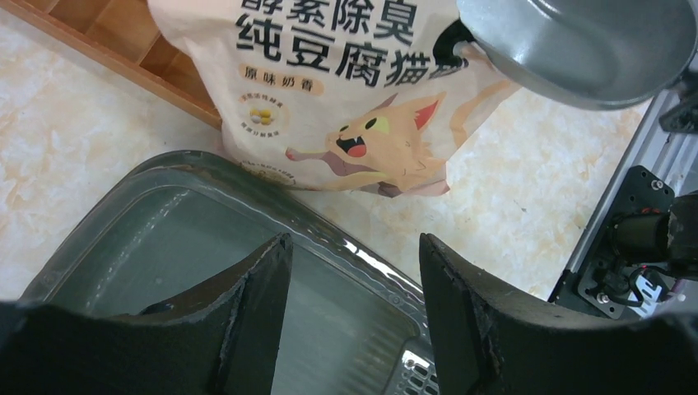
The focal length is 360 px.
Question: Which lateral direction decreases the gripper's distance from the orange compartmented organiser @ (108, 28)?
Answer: Left

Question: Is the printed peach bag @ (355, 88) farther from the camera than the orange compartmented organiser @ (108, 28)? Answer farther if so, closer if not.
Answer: Closer

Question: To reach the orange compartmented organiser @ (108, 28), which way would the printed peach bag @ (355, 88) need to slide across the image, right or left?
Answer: Left

